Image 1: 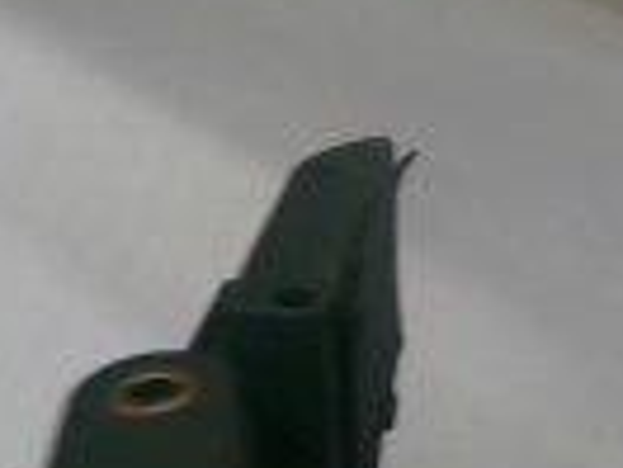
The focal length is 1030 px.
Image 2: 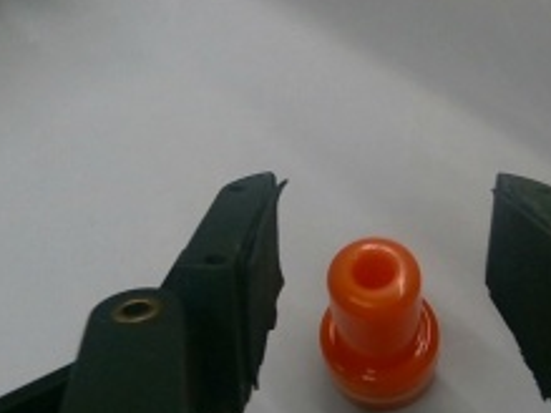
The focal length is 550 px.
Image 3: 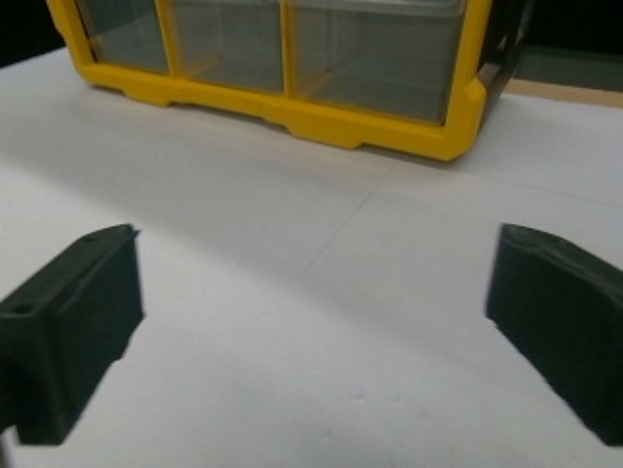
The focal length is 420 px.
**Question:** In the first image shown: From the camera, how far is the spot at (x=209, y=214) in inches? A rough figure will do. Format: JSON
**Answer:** {"value_in": 9}

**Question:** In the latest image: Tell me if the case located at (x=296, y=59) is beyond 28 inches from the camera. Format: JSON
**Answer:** {"value": false}

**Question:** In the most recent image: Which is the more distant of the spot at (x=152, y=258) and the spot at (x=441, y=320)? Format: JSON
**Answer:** {"value": "spot at (x=152, y=258)"}

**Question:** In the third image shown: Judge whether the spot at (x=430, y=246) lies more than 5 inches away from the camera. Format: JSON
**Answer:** {"value": true}

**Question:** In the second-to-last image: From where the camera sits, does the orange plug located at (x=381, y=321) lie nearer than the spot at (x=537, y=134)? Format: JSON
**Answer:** {"value": true}

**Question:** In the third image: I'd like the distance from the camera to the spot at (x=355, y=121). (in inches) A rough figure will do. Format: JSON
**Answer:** {"value_in": 12}

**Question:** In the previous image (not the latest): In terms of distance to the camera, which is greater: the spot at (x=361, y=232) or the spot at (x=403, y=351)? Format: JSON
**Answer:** {"value": "spot at (x=361, y=232)"}

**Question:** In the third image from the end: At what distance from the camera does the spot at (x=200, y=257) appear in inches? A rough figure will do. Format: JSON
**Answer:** {"value_in": 9}

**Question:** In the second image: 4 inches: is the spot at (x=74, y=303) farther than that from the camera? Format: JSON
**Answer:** {"value": true}

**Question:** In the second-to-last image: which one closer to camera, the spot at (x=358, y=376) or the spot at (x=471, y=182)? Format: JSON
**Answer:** {"value": "spot at (x=358, y=376)"}

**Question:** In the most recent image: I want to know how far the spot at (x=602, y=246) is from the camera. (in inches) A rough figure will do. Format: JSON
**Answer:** {"value_in": 9}

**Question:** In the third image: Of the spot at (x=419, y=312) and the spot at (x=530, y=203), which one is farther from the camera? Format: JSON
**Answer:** {"value": "spot at (x=530, y=203)"}

